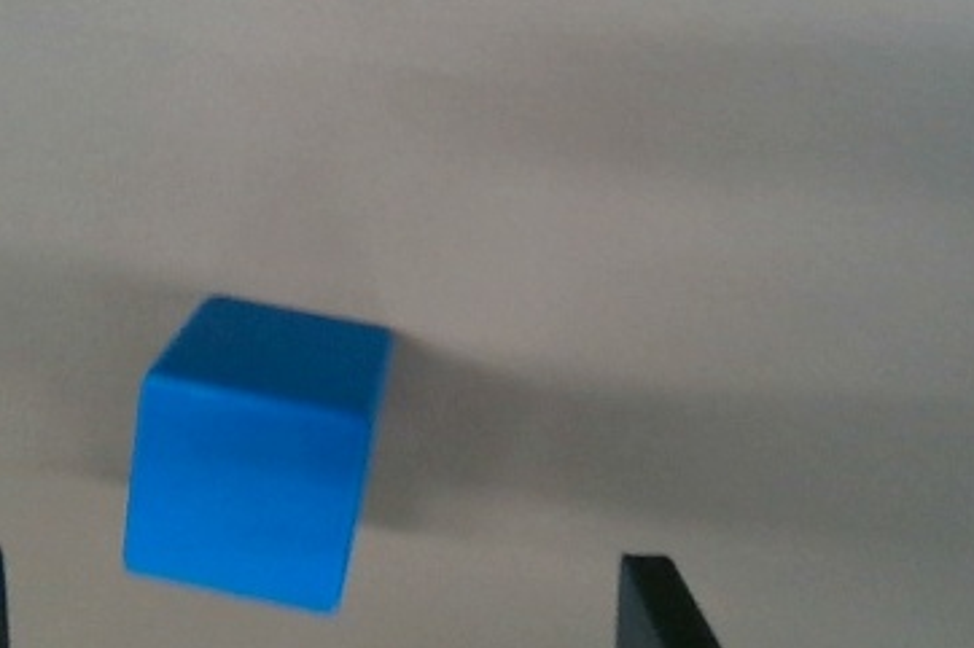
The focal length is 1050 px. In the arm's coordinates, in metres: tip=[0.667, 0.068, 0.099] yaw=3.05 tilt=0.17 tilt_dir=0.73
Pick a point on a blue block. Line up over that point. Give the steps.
Blue block: at (262, 396)
Going straight down, the gripper lands at: (360, 448)
Gap right in the image ≈ -0.019 m
Gap up in the image ≈ 0.010 m
Image right, in the arm's axes = (cos(yaw), sin(yaw)) = (cos(3.05), sin(3.05)) = (-0.996, 0.091)
Image up, in the arm's axes = (-sin(yaw), cos(yaw)) = (-0.091, -0.996)
Move = gap right × image right + gap up × image up = -0.019 × (-0.996, 0.091) + 0.010 × (-0.091, -0.996) = (0.018, -0.012) m
Goal = tip + move = (0.667, 0.068) + (0.018, -0.012) = (0.685, 0.056) m
Length of the move = √(0.018² + (-0.012)²) = 0.022 m
Lined up before the move (within 0.02 m)? 0.022 ≥ 0.02, so no
